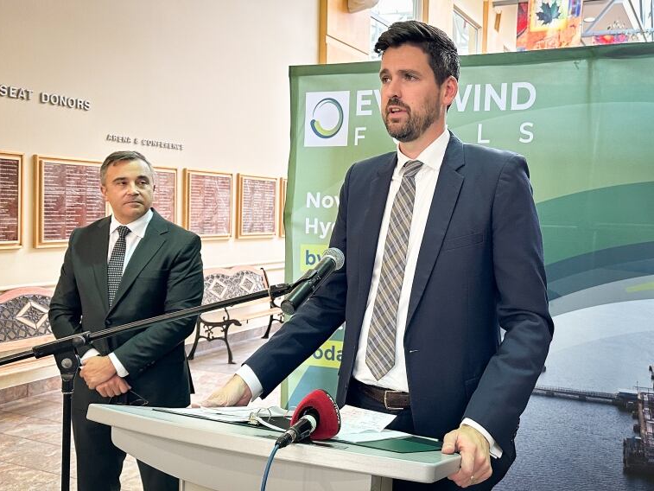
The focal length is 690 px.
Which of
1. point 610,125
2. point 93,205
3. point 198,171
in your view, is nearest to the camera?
point 610,125

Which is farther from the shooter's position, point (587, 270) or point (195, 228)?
point (195, 228)

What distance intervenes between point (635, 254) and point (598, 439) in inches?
31.9

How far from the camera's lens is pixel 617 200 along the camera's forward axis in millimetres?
2886

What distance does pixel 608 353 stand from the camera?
2.94 meters

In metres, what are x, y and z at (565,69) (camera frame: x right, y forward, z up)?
(1.01, 2.92, 0.74)

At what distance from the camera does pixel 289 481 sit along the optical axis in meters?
1.08

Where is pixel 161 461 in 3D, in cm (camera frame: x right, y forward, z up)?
(-29, 120, -37)

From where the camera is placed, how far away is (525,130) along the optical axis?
3016 millimetres

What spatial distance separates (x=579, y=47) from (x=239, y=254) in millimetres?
6265

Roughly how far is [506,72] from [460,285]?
173 cm

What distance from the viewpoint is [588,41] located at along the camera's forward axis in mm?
13764

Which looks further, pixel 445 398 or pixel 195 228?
pixel 195 228

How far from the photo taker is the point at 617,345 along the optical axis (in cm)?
292

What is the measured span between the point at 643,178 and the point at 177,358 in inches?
82.0

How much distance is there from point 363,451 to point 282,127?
8738 millimetres

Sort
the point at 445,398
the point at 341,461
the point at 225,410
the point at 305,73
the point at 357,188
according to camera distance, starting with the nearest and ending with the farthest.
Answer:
1. the point at 341,461
2. the point at 225,410
3. the point at 445,398
4. the point at 357,188
5. the point at 305,73

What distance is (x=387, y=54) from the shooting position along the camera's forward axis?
1710 mm

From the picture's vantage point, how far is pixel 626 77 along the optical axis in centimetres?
283

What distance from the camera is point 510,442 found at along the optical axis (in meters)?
1.45

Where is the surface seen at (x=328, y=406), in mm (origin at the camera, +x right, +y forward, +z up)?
(3, 1136, -265)

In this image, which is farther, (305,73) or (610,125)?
(305,73)

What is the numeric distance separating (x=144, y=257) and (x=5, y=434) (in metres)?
2.89
